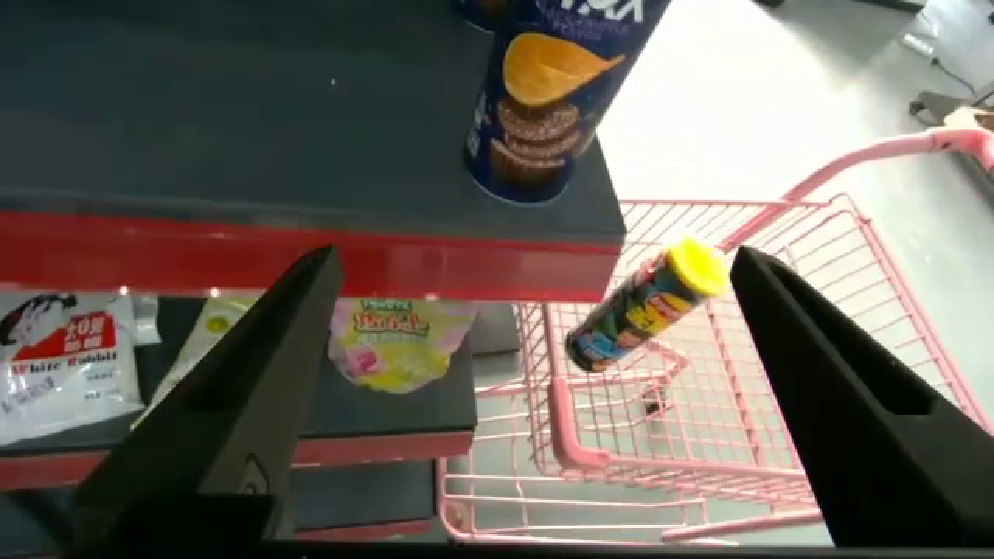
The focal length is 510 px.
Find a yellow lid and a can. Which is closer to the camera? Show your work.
Yellow lid: at (695, 261), depth ≈ 47.2 cm
Can: at (567, 41), depth ≈ 20.8 cm
Compare the depths: 20.8 < 47.2
Closer: can
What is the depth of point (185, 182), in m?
0.24
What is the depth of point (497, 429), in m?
1.15
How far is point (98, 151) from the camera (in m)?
0.24
